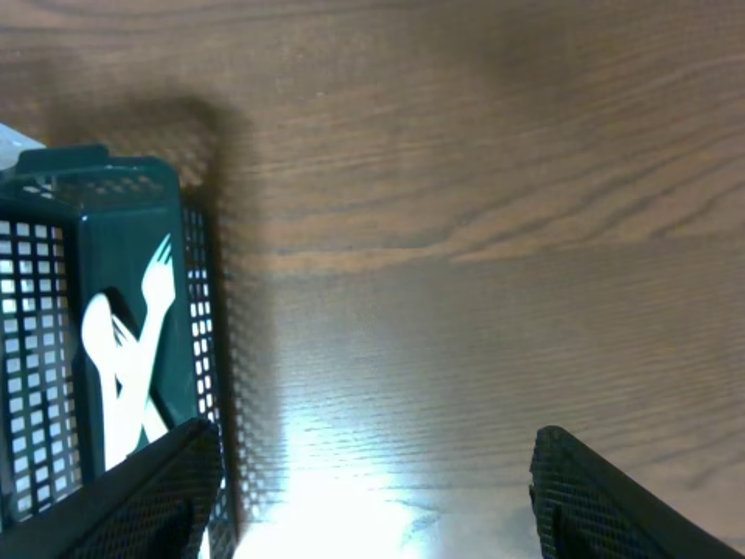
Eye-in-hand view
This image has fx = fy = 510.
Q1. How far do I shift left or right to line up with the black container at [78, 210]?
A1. Estimate: 21.3 centimeters left.

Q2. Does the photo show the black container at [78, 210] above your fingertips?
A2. Yes.

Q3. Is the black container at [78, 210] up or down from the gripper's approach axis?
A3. Shift down.

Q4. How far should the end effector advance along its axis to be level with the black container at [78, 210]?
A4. Roughly 27.3 centimeters ahead of the tips.

